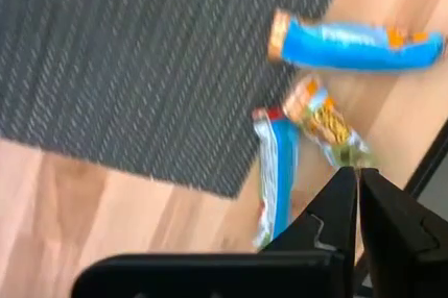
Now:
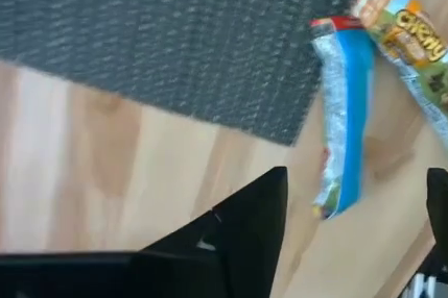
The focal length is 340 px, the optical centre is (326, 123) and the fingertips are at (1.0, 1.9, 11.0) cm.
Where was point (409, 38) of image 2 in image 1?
[324, 126]
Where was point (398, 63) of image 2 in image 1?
[317, 142]
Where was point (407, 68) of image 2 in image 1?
[324, 145]
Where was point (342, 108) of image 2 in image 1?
[274, 174]
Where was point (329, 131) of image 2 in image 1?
[264, 189]
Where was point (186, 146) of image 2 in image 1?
[144, 200]
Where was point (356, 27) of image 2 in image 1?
[285, 118]
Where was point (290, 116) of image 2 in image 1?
[234, 176]
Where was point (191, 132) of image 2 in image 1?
[150, 189]
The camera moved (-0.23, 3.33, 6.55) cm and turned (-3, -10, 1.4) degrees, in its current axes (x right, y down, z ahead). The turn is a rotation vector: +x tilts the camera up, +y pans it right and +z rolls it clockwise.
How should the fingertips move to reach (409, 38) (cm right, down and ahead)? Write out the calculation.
In image 1: (324, 126)
Lens distortion: small
With the camera's turn undone = (324, 126) rotated by (3, 10, -1.4) degrees = (384, 107)
Parallax in y = 107 − 38 = 69 px
Pixels from centre = 107 − 123 = -16 px
Depth = (focal length × move down − pixels from centre × move ahead) / parallax = (340 × 3.33 − (-16) × 6.55) / 69 = (1132.2 − (-104.8)) / 69 = 1237 / 69 = 17.9 cm
Right of the camera = (x − centre x) × depth / focal length = (409 − 326) × 17.9 / 340 = 4.4 cm
Down from the camera = (y − centre y) × depth / focal length = (38 − 123) × 17.9 / 340 = -4.5 cm
From the fingertips = (right, down, depth) − fingertips = (4.4, -4.5, 17.9) − (1.0, 1.9, 11.0) = (3.4, -6.4, 6.9) cm
Would the fingertips close on that exact spot? no
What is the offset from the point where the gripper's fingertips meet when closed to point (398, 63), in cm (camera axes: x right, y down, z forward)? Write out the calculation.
In image 1: (317, 142)
Lens distortion: small
With the camera's turn undone = (317, 142) rotated by (3, 10, -1.4) degrees = (377, 124)
Parallax in y = 124 − 63 = 61 px
Pixels from centre = 124 − 123 = 1 px
Depth = (focal length × move down − pixels from centre × move ahead) / parallax = (340 × 3.33 − 1 × 6.55) / 61 = (1132.2 − 6.55) / 61 = 1125.65 / 61 = 18.5 cm
Right of the camera = (x − centre x) × depth / focal length = (398 − 326) × 18.5 / 340 = 3.9 cm
Down from the camera = (y − centre y) × depth / focal length = (63 − 123) × 18.5 / 340 = -3.3 cm
From the fingertips = (right, down, depth) − fingertips = (3.9, -3.3, 18.5) − (1.0, 1.9, 11.0) = (2.9, -5.2, 7.5) cm
Would the fingertips close on that exact spot? no
